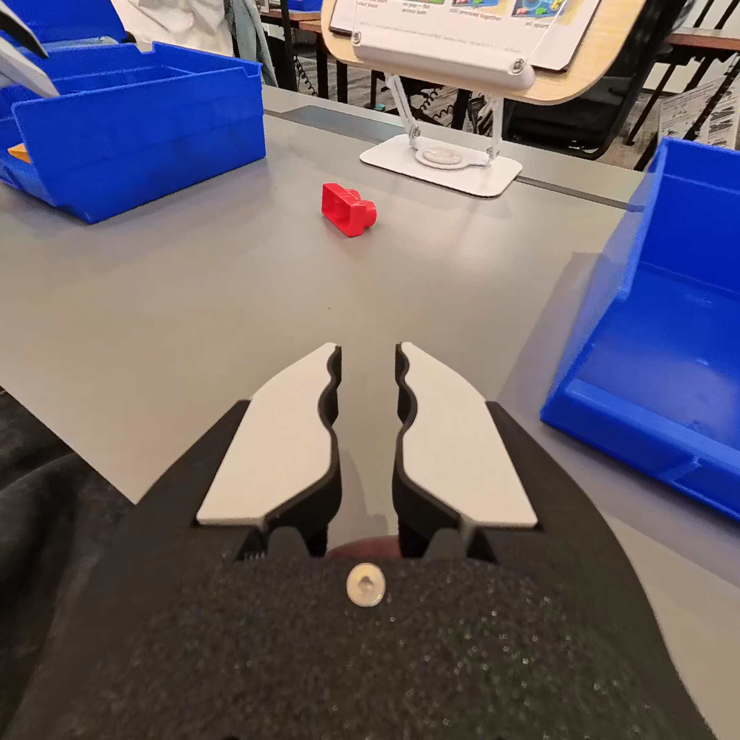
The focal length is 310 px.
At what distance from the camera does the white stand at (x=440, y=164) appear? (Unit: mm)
468 mm
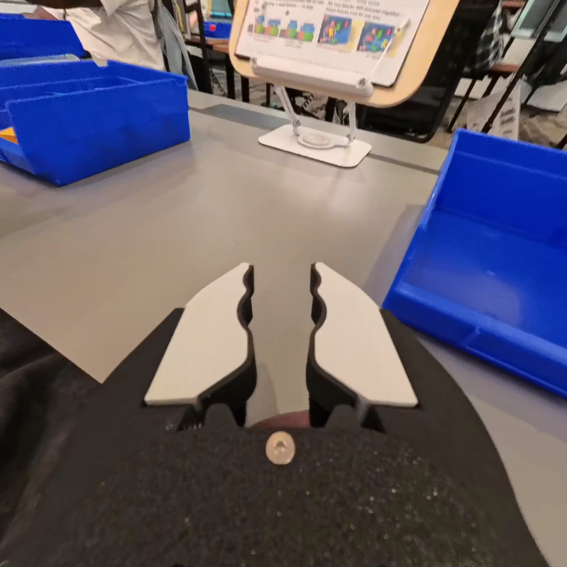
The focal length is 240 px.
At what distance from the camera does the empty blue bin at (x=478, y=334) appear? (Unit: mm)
170 mm
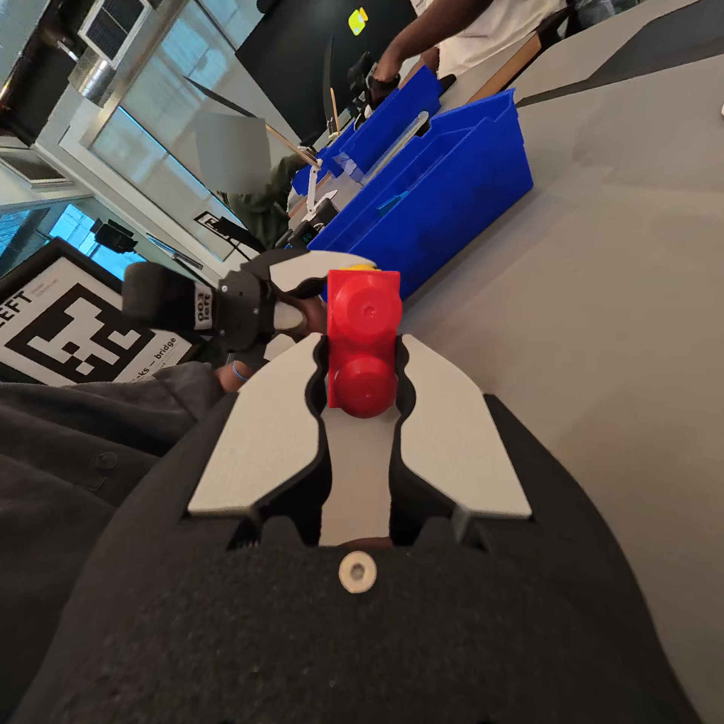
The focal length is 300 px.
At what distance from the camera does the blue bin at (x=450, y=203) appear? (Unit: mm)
344 mm
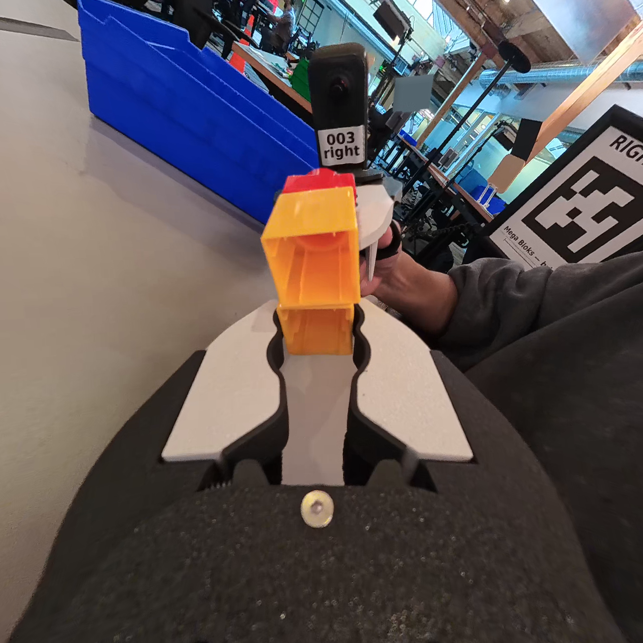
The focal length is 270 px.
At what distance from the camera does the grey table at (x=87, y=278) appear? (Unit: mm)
196 mm
